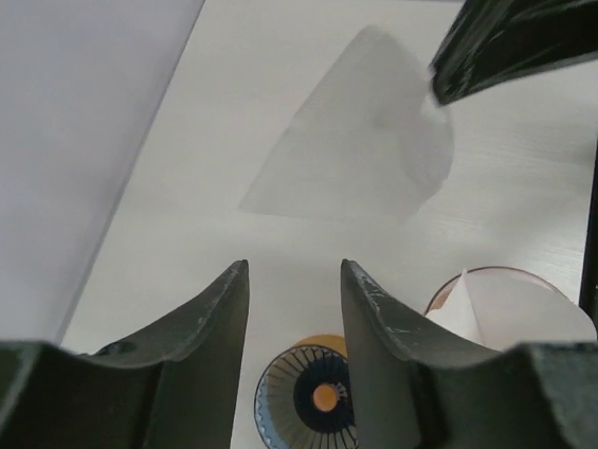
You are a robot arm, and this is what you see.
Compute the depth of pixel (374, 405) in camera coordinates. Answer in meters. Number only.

0.083

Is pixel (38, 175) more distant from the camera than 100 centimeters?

No.

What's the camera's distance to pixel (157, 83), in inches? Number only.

29.8

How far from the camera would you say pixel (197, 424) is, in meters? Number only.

0.074

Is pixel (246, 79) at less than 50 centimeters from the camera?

No.

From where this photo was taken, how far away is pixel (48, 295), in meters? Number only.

0.637

